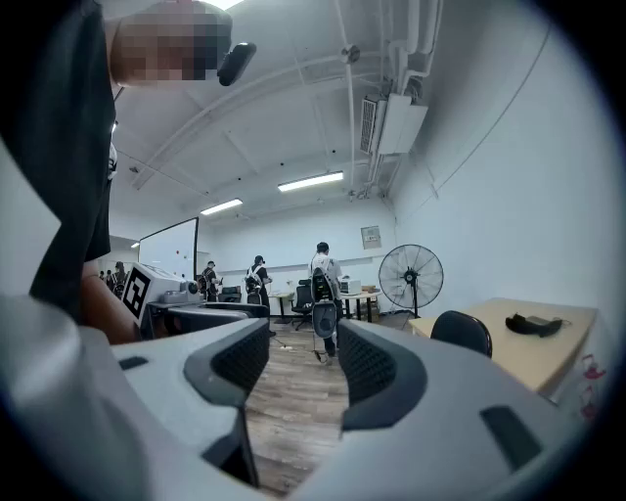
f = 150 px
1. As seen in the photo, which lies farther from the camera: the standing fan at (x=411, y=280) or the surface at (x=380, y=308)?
the surface at (x=380, y=308)
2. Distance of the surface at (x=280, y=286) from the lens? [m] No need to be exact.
4.1 m
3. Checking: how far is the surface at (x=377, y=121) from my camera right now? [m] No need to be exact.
1.4 m
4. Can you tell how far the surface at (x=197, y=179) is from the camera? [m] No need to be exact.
2.8 m
